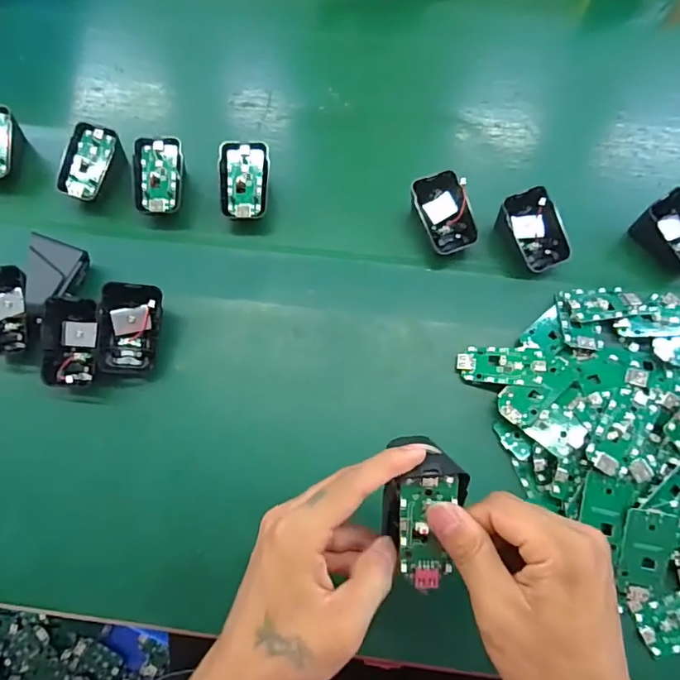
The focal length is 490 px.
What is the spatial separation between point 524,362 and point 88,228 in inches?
16.16

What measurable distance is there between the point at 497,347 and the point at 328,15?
51.3cm

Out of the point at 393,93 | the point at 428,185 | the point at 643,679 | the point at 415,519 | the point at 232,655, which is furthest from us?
the point at 393,93

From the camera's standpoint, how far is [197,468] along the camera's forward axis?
37.4 cm

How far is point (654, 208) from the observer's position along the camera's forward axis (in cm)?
41.5

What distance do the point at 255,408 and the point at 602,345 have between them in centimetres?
27.4

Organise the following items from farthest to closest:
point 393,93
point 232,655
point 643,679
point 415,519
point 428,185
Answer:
point 393,93
point 428,185
point 643,679
point 415,519
point 232,655

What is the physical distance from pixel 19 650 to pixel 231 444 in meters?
0.55

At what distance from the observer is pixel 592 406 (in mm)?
355

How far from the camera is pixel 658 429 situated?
0.35 meters

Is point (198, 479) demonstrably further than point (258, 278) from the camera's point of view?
No

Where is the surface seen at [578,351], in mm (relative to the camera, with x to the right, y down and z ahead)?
(186, 9, 383)

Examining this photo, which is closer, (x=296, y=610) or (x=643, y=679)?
(x=296, y=610)

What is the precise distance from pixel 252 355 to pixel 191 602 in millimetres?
182

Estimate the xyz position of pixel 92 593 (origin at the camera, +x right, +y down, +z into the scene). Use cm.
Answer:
(-17.5, 17.9, 34.8)

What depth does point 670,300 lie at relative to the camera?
409mm

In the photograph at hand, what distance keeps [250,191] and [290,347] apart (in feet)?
0.50

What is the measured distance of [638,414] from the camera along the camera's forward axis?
349 mm

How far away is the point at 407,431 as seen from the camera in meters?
0.40

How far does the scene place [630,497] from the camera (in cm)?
34.1

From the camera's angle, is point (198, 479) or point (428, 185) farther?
point (428, 185)

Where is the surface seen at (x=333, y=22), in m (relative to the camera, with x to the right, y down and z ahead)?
(-0.008, -0.415, 0.645)

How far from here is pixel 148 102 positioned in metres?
0.52
